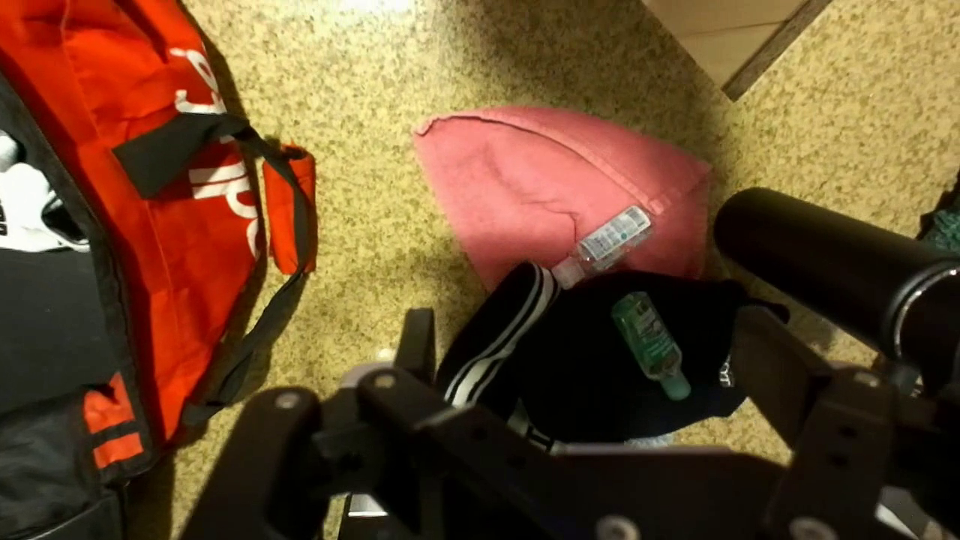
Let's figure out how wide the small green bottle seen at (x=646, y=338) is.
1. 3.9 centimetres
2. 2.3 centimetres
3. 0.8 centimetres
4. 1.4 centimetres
1
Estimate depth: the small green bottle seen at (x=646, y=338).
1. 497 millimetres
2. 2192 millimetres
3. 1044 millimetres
1
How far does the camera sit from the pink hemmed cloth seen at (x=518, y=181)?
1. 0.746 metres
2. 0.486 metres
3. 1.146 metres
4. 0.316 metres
2
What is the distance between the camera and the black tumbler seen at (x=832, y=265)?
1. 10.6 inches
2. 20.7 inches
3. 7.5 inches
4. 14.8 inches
4
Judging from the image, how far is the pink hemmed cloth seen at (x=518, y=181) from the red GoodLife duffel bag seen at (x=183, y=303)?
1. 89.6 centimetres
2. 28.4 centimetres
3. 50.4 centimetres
2
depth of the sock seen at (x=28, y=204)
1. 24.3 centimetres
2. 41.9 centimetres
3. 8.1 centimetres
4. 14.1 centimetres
2
